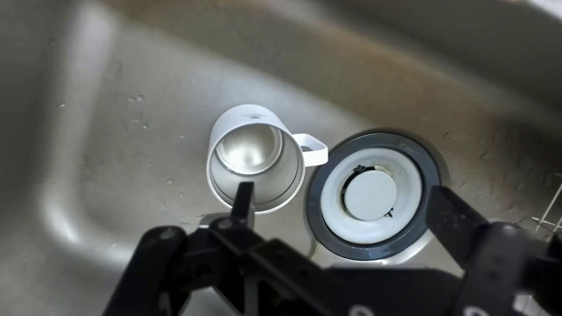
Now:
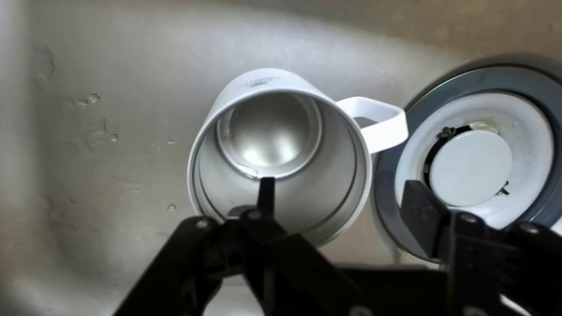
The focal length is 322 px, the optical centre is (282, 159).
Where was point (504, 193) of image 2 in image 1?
[389, 216]
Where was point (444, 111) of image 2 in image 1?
[360, 154]
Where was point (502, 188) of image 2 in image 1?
[388, 212]
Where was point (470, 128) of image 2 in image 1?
[374, 168]
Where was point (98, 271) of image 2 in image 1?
[103, 217]
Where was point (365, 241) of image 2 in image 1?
[294, 230]
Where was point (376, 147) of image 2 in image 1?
[309, 164]
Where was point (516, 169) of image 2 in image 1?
[399, 201]
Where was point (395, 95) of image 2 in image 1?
[329, 138]
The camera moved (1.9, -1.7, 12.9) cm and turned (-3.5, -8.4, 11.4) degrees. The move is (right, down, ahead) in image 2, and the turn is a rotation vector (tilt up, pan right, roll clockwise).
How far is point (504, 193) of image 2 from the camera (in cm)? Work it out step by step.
In image 1: (389, 216)
Lens distortion: small
Without the rotation = (389, 216) rotated by (3.5, 8.4, -11.4) degrees = (451, 171)
Shift in x = 451 − 504 = -53 px
Pixels from centre = 451 − 282 = 169 px
Depth = (focal length × move right − pixels from centre × move ahead) / shift = (322 × 1.9 − 169 × 12.9) / (-53) = (611.8 − 2180.1) / (-53) = -1568.3 / (-53) = 29.6 cm
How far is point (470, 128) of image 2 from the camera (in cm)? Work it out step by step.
In image 1: (374, 168)
Lens distortion: small
Without the rotation = (374, 168) rotated by (3.5, 8.4, -11.4) degrees = (426, 124)
Shift in x = 426 − 470 = -44 px
Pixels from centre = 426 − 282 = 144 px
Depth = (focal length × move right − pixels from centre × move ahead) / shift = (322 × 1.9 − 144 × 12.9) / (-44) = (611.8 − 1857.6) / (-44) = -1245.8 / (-44) = 28.3 cm
